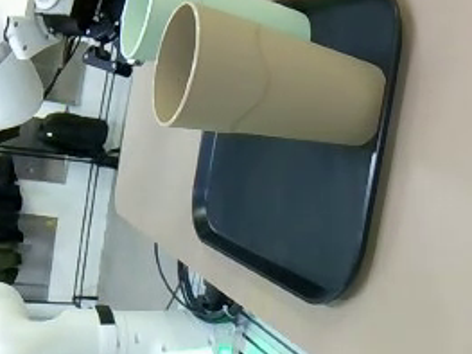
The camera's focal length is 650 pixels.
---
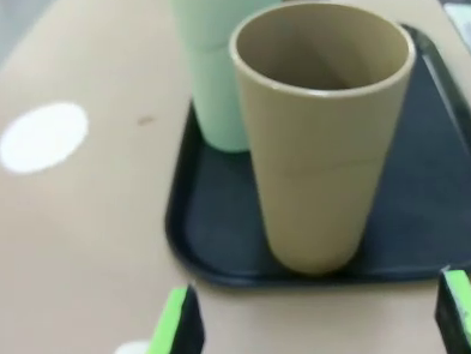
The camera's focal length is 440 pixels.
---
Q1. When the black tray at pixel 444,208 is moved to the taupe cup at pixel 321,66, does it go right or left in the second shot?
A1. left

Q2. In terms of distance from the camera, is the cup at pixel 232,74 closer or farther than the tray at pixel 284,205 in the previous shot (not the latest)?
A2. closer

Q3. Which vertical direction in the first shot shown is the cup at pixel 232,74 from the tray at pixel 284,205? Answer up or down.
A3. up

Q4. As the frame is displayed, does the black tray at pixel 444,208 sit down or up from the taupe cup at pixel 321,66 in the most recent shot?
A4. down

